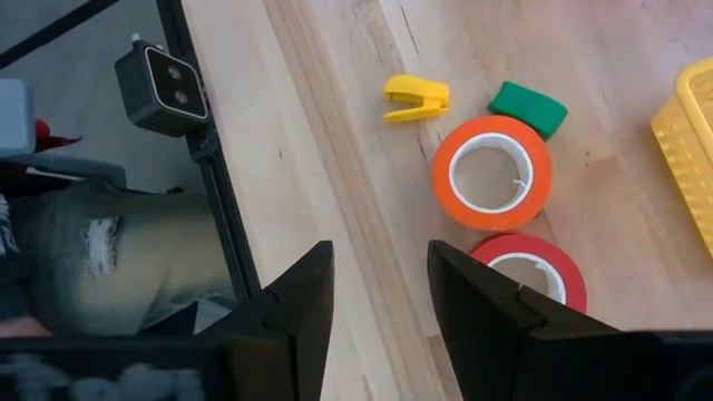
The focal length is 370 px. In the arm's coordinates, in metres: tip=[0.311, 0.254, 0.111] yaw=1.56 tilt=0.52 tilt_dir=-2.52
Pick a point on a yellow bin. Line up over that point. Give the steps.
Yellow bin: at (682, 123)
Going straight down, the gripper lands at: (435, 239)
Offset right in the image ≈ 0.110 m
Offset up in the image ≈ 0.054 m
Image right, in the arm's axes = (cos(yaw), sin(yaw)) = (cos(1.56), sin(1.56)) = (0.011, 1.000)
Image up, in the arm's axes = (-sin(yaw), cos(yaw)) = (-1.000, 0.011)
Move = offset right · image right + offset up · image up = 0.110 · (0.011, 1.000) + 0.054 · (-1.000, 0.011) = (-0.053, 0.111) m
Goal = tip + move = (0.311, 0.254) + (-0.053, 0.111) = (0.258, 0.365) m
Length of the move = √((-0.053)² + 0.111²) = 0.123 m
Already lined up (within 0.02 m)? 0.123 ≥ 0.02, so no
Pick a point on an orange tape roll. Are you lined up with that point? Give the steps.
Orange tape roll: at (491, 131)
Going straight down, the gripper lands at: (435, 239)
Offset right in the image ≈ 0.033 m
Offset up in the image ≈ 0.058 m
Image right, in the arm's axes = (cos(yaw), sin(yaw)) = (cos(1.56), sin(1.56)) = (0.011, 1.000)
Image up, in the arm's axes = (-sin(yaw), cos(yaw)) = (-1.000, 0.011)
Move = offset right · image right + offset up · image up = 0.033 · (0.011, 1.000) + 0.058 · (-1.000, 0.011) = (-0.058, 0.034) m
Goal = tip + move = (0.311, 0.254) + (-0.058, 0.034) = (0.253, 0.288) m
Length of the move = √((-0.058)² + 0.034²) = 0.067 m
Lined up (within 0.02 m)? 0.067 ≥ 0.02, so no
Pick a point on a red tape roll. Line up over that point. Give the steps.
Red tape roll: at (504, 246)
Going straight down, the gripper lands at: (435, 239)
Offset right in the image ≈ 0.038 m
Offset up in the image ≈ -0.003 m
Image right, in the arm's axes = (cos(yaw), sin(yaw)) = (cos(1.56), sin(1.56)) = (0.011, 1.000)
Image up, in the arm's axes = (-sin(yaw), cos(yaw)) = (-1.000, 0.011)
Move = offset right · image right + offset up · image up = 0.038 · (0.011, 1.000) + (-0.003) · (-1.000, 0.011) = (0.003, 0.038) m
Goal = tip + move = (0.311, 0.254) + (0.003, 0.038) = (0.314, 0.292) m
Length of the move = √(0.003² + 0.038²) = 0.038 m
Already lined up (within 0.02 m)? 0.038 ≥ 0.02, so no
